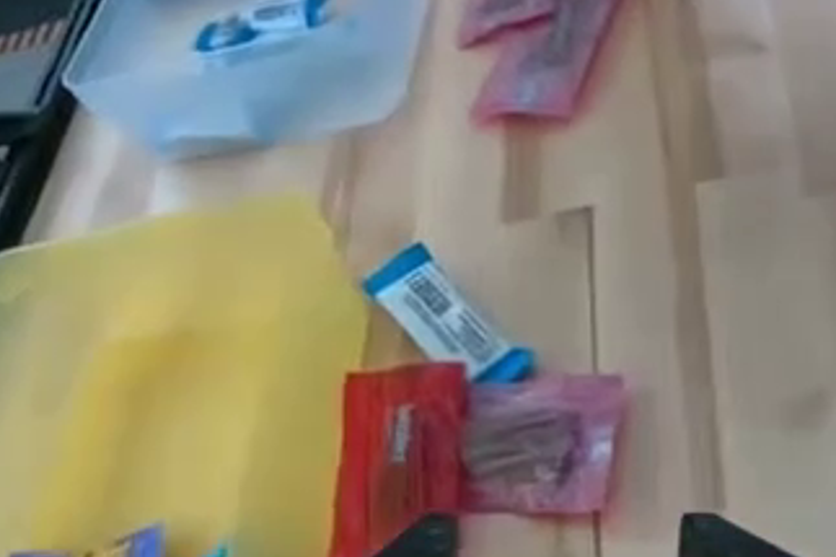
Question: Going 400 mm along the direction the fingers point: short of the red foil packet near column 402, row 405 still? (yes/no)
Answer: No.

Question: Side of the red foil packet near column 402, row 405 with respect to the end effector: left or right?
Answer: Easy: left.

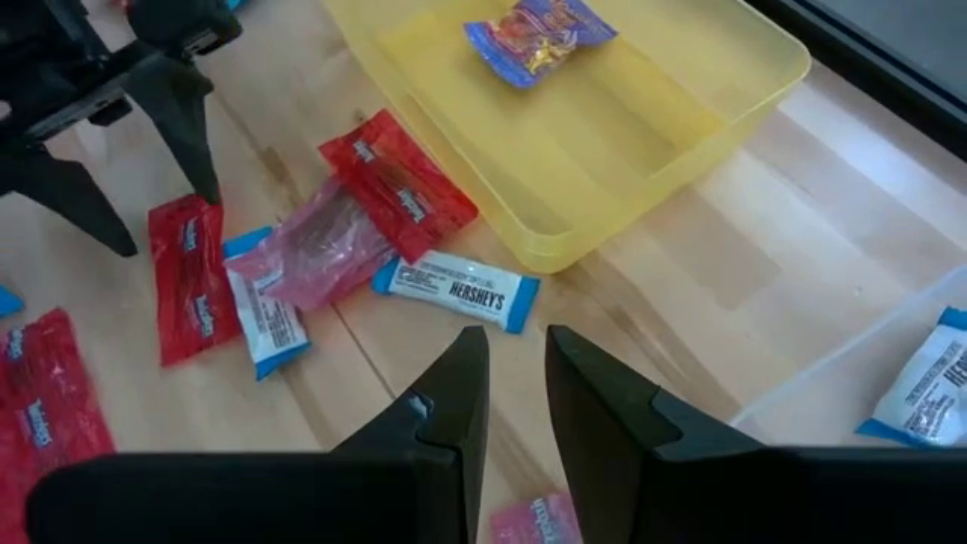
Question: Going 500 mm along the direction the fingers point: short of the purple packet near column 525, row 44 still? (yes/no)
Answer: No.

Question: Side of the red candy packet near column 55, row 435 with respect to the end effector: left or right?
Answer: Easy: left.

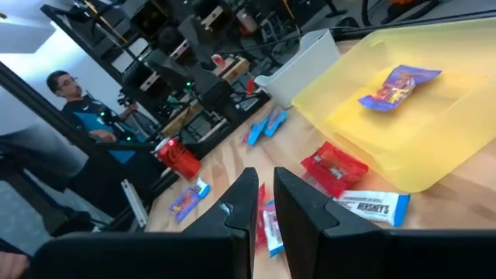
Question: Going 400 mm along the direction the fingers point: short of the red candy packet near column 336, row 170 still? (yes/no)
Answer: No.

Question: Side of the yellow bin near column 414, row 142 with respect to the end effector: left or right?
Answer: Easy: right.

